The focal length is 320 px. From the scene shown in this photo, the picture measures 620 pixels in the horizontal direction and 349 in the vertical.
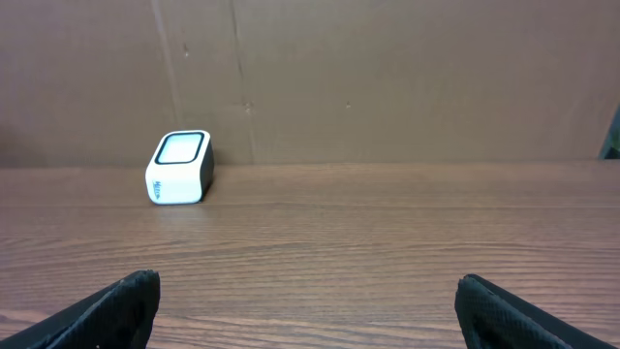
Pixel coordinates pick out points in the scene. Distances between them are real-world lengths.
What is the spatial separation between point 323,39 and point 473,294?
53.0 centimetres

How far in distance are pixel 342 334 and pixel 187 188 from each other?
13.30 inches

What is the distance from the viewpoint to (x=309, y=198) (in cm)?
51.3

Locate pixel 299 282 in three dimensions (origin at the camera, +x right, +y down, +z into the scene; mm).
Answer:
(-8, 120, 346)

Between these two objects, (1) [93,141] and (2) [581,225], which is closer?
(2) [581,225]

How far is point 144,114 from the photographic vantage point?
63.9 cm

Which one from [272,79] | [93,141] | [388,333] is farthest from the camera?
[93,141]

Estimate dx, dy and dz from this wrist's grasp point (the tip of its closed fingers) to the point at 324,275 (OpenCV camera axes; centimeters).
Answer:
(1.9, 8.0, 25.8)

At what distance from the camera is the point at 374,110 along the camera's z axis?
0.586 meters

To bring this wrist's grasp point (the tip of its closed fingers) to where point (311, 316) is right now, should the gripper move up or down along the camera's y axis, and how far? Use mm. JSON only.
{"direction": "down", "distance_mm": 105}

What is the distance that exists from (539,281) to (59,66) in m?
0.853

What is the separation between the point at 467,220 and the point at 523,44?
320mm

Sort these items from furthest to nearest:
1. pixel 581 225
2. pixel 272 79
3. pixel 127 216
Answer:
pixel 272 79, pixel 127 216, pixel 581 225

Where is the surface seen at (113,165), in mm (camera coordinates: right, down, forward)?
(-433, -18, 698)

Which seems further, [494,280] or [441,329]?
[494,280]

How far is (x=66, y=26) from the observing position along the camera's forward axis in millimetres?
581

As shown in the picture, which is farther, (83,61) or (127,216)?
(83,61)

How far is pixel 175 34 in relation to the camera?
1.855 feet

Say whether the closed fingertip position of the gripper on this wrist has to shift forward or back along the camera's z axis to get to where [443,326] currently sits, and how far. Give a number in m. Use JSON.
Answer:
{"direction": "forward", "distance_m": 0.192}

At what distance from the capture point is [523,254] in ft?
1.207

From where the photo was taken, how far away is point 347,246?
397 millimetres

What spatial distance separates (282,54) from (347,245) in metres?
0.358

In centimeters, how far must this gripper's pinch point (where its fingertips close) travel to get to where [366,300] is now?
25.0

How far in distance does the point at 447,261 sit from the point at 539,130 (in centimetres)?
38.0

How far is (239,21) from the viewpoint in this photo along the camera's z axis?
545mm

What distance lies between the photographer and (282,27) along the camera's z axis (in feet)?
1.781

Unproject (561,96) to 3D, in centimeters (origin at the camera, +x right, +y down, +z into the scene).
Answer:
(44.3, -13.4, 54.2)
